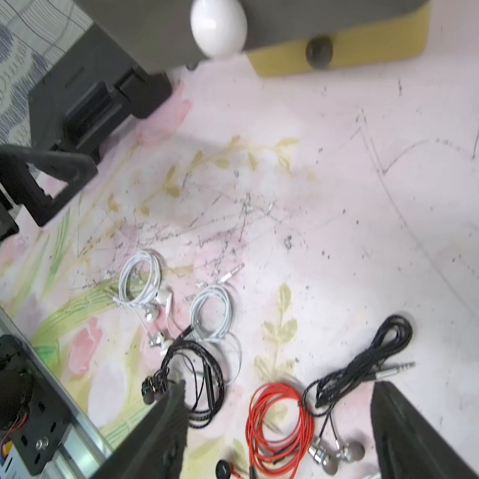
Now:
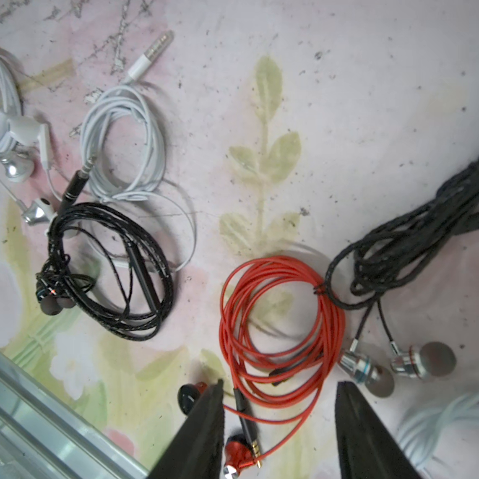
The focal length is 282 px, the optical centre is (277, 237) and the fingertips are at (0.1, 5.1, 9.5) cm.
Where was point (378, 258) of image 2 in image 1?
[328, 390]
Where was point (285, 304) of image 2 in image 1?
[283, 412]
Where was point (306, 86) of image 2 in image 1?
[301, 299]
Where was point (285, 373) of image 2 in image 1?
[279, 455]
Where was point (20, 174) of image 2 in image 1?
[152, 318]
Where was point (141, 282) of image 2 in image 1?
[207, 389]
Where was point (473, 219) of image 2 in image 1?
[367, 376]
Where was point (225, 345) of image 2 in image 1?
[248, 435]
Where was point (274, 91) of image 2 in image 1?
[287, 298]
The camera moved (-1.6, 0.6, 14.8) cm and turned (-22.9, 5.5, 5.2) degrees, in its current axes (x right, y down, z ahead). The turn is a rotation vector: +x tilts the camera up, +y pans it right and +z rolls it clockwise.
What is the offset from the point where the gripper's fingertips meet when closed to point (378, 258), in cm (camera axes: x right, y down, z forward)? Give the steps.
Same point in image 1: (328, 390)
Lens distortion: small
With the camera's turn undone = (328, 390) rotated by (22.9, -5.5, -5.2) degrees = (303, 260)
Shift in x = 303 - 378 = -75 px
Pixels from centre = 303 - 277 = 26 px
Depth = (focal length × move right - pixels from centre × move ahead) / shift = (282 × (-1.6) - 26 × 14.8) / (-75) = (-451.2 - 384.8) / (-75) = -836 / (-75) = 11.1 cm
Right of the camera = (x - centre x) × depth / focal length = (378 - 277) × 11.1 / 282 = 4.0 cm
Down from the camera = (y - centre y) × depth / focal length = (258 - 237) × 11.1 / 282 = 0.8 cm
Offset = (right, down, depth) - fingertips = (4.0, 0.8, 11.1) - (0.1, 5.1, 9.5) = (3.9, -4.3, 1.6) cm
Is that point where the fingertips would close? no
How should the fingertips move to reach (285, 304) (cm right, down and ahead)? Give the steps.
Same point in image 1: (283, 412)
Lens distortion: small, but non-square pixels can throw off triangulation
Depth ≈ 13.5 cm
Right of the camera ≈ 0.4 cm
Down from the camera ≈ 3.0 cm
Offset = (right, down, depth) - fingertips = (0.4, 3.0, 13.5) - (0.1, 5.1, 9.5) = (0.3, -2.1, 4.0) cm
Is that point where the fingertips would close? no
